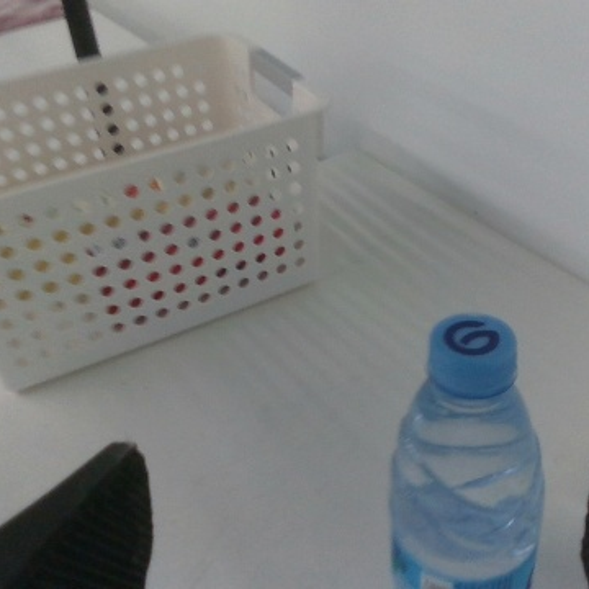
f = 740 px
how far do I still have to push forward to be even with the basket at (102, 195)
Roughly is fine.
The basket lies ahead of the gripper tips, along the gripper axis, by 12 in.
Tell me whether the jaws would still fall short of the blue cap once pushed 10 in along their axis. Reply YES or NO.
NO
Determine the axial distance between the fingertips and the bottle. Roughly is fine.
The gripper's remaining advance to be level with the bottle is 5 in.
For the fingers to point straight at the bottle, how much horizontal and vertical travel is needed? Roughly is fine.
Aiming the tool tip at the bottle without moving forward requires 2 in right and 4 in down.
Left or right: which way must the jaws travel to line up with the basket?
With respect to the fingers, the basket is located on the left.
